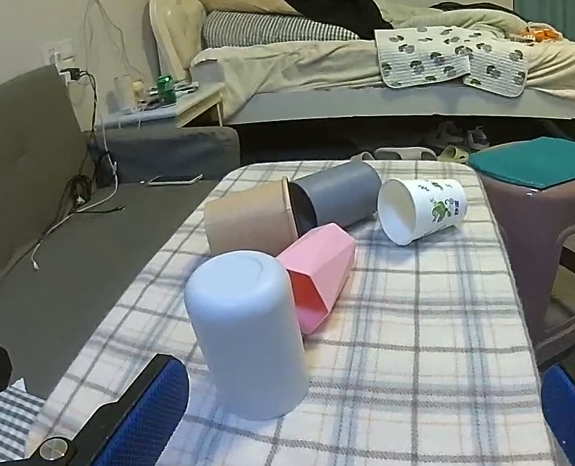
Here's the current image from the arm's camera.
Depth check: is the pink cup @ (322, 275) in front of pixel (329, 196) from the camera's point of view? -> yep
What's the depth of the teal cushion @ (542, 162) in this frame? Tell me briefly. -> Somewhere near 0.69 metres.
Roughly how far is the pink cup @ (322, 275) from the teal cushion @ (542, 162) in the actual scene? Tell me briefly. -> Around 0.60 metres.
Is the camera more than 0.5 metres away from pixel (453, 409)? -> nope
